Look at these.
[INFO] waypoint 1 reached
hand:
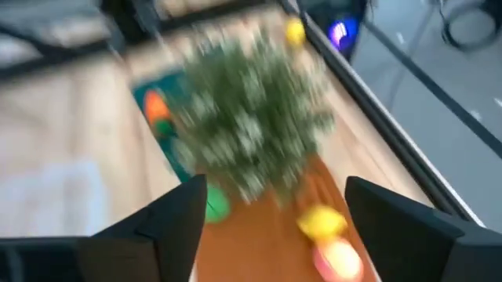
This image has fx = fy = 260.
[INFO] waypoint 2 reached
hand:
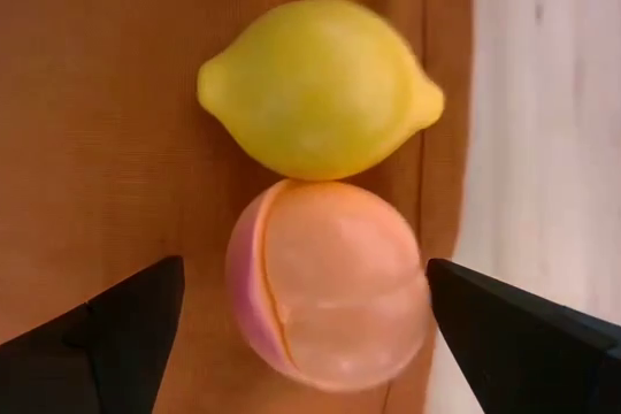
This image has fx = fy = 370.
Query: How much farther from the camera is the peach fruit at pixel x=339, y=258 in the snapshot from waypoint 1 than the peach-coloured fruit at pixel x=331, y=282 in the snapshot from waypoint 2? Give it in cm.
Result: 21.0 cm
